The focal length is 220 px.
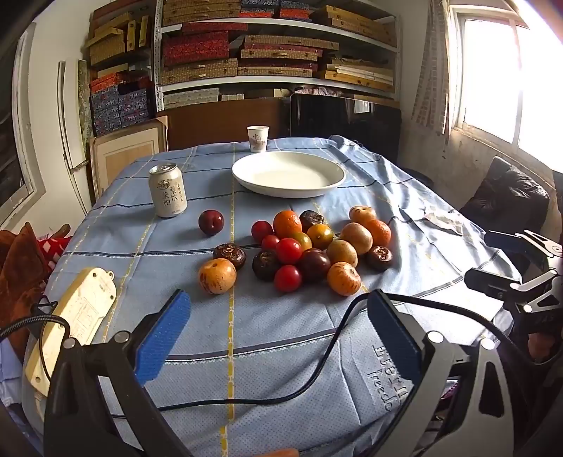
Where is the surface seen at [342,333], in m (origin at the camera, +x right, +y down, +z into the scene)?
(0.061, 0.096, 0.182)

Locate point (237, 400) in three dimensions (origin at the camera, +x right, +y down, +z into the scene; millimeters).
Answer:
(-32, 134, 131)

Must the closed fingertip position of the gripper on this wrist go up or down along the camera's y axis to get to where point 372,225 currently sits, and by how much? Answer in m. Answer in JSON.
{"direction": "up", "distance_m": 0.044}

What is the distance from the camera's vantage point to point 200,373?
0.497 ft

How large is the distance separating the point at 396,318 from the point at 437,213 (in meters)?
0.452

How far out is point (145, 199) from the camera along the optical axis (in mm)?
423

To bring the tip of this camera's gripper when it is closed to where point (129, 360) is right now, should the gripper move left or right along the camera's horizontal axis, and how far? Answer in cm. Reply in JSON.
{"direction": "left", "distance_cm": 5.1}

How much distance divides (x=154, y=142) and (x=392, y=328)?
5.138 feet

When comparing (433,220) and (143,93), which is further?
(143,93)

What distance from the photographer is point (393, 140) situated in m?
1.525

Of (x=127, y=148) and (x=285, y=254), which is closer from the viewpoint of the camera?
(x=285, y=254)

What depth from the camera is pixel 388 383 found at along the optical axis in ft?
0.431

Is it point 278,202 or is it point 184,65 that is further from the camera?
point 184,65

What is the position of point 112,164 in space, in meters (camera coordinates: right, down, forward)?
(-1.178, -0.476, 1.145)

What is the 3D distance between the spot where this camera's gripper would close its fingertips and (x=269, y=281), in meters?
0.129

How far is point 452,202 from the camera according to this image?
120.9cm

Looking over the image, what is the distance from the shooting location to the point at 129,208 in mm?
391

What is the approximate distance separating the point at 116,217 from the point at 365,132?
1.681 m

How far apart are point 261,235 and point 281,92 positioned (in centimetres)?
148.4

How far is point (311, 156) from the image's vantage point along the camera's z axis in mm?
564

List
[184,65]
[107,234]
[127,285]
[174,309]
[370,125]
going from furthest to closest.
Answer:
[370,125] > [184,65] > [107,234] > [127,285] > [174,309]

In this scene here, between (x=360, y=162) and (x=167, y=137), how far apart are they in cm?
127.2

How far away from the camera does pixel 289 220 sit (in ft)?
0.978

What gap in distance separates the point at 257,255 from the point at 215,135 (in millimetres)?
1342

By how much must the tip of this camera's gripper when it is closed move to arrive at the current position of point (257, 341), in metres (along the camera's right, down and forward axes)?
(-0.019, 0.067, 0.053)

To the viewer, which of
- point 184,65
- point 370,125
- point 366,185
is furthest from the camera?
point 370,125

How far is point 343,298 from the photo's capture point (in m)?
0.228
